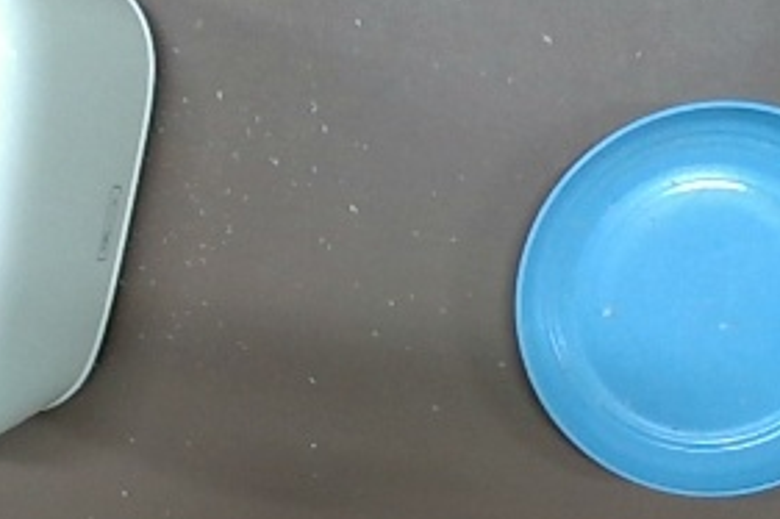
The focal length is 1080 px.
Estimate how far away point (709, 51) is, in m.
0.527
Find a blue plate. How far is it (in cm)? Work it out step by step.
Pixel: (720, 270)
Edge pixels: (718, 104), (718, 495)
Span in pixels = 495 - 104 = 391 px
Real span ≈ 19.5 cm
Depth = focal length * real span / span in pixels = 1080 * 19.5 / 391 = 53.9 cm
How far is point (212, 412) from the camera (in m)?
0.575
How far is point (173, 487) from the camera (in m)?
0.585
